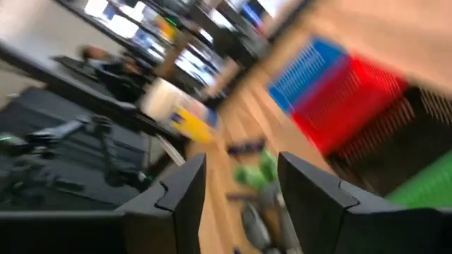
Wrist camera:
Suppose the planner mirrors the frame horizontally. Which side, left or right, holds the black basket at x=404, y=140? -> Left
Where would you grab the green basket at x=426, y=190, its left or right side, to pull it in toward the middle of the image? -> Left
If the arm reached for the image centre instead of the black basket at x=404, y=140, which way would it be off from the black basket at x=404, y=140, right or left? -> Left
